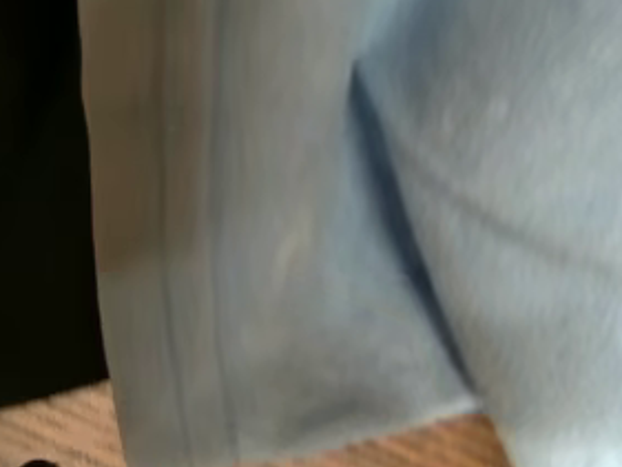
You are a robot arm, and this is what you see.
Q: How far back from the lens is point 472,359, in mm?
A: 109 millimetres
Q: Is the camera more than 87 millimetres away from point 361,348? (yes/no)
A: Yes
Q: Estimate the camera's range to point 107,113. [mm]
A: 98 millimetres
